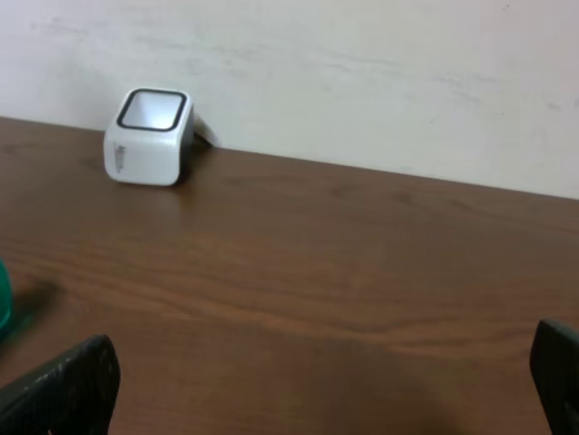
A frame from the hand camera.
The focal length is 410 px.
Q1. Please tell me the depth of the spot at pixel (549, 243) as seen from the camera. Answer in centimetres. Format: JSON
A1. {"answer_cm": 43.9}

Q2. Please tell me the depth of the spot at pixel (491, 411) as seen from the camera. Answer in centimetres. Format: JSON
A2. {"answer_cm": 26.2}

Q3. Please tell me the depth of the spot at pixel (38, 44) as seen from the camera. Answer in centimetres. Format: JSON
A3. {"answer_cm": 58.1}

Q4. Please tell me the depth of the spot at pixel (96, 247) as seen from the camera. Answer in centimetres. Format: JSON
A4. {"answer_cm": 38.4}

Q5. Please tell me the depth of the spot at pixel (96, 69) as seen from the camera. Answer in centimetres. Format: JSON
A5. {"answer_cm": 58.4}

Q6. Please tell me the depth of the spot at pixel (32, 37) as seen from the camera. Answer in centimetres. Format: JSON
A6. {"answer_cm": 57.8}

